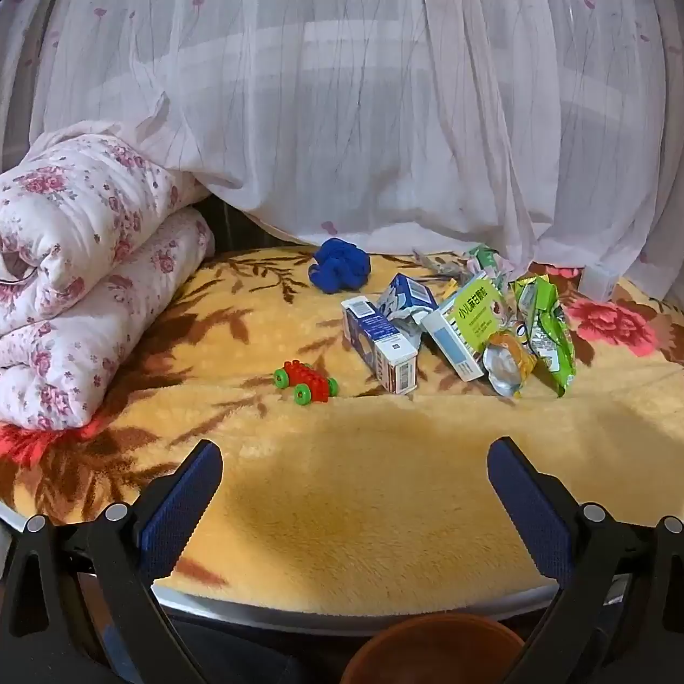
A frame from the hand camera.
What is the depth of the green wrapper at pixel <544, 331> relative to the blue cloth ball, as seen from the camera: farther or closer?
closer

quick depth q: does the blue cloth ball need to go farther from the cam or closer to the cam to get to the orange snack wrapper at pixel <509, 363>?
closer

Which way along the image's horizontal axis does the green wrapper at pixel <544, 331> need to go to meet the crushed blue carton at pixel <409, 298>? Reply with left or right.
left

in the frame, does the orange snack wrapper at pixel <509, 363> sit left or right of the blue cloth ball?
right

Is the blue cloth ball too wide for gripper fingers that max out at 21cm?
no

